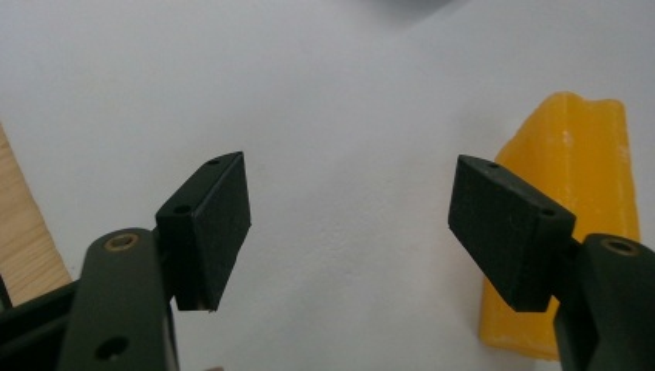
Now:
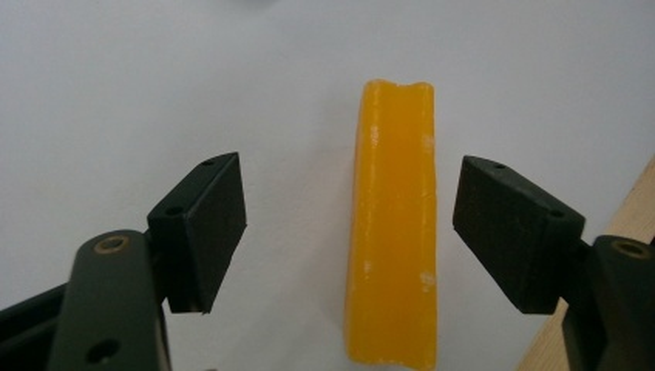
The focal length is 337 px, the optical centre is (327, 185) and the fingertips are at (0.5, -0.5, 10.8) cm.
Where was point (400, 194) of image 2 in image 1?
[597, 196]
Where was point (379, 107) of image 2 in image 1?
[568, 116]
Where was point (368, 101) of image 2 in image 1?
[556, 109]
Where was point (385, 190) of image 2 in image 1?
[580, 191]
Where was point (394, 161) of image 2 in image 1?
[588, 165]
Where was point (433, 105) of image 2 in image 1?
[625, 121]
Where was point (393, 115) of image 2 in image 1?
[583, 124]
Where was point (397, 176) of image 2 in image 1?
[592, 180]
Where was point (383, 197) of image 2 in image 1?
[579, 197]
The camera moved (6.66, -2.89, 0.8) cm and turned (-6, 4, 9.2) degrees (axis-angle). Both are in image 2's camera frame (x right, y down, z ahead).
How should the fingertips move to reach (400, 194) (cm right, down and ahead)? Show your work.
Same point in image 1: (597, 196)
Lens distortion: small
Without the rotation = (597, 196) rotated by (6, -4, -9.2) degrees = (558, 121)
Disparity in x = 558 - 400 = 158 px
Pixels from centre = 558 - 327 = 231 px
Depth = (focal length × move right - pixels from centre × move ahead) / disparity = (337 × 6.66 - 231 × 0.8) / 158 = (2244.42 - 184.8) / 158 = 2059.62 / 158 = 13.0 cm
Right of the camera = (x - centre x) × depth / focal length = (400 - 327) × 13.0 / 337 = 2.8 cm
Down from the camera = (y - centre y) × depth / focal length = (194 - 185) × 13.0 / 337 = 0.3 cm
Offset = (right, down, depth) - fingertips = (2.8, 0.3, 13.0) - (0.5, -0.5, 10.8) = (2.3, 0.8, 2.2) cm
Between the fingers? no
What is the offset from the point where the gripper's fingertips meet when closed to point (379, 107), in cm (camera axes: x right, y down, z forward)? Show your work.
Same point in image 1: (568, 116)
Lens distortion: small
Without the rotation = (568, 116) rotated by (6, -4, -9.2) degrees = (525, 47)
Disparity in x = 525 - 379 = 146 px
Pixels from centre = 525 - 327 = 198 px
Depth = (focal length × move right - pixels from centre × move ahead) / disparity = (337 × 6.66 - 198 × 0.8) / 146 = (2244.42 - 158.4) / 146 = 2086.02 / 146 = 14.3 cm
Right of the camera = (x - centre x) × depth / focal length = (379 - 327) × 14.3 / 337 = 2.2 cm
Down from the camera = (y - centre y) × depth / focal length = (107 - 185) × 14.3 / 337 = -3.3 cm
Offset = (right, down, depth) - fingertips = (2.2, -3.3, 14.3) - (0.5, -0.5, 10.8) = (1.7, -2.8, 3.5) cm
Between the fingers? no
